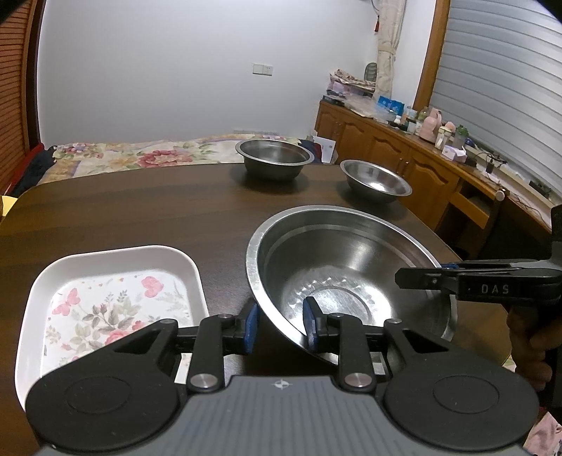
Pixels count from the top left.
I'd like the distance from the camera to the spot at pixel (142, 84).
A) 0.77 meters
B) 3.07 meters
C) 1.53 meters
D) 0.38 meters
C
Pick the farther one: the spot at pixel (146, 134) or the spot at pixel (154, 60).
A) the spot at pixel (154, 60)
B) the spot at pixel (146, 134)
B
Estimate how far from the lens the spot at pixel (109, 119) is.
A) 1.58 meters
B) 0.89 meters
A
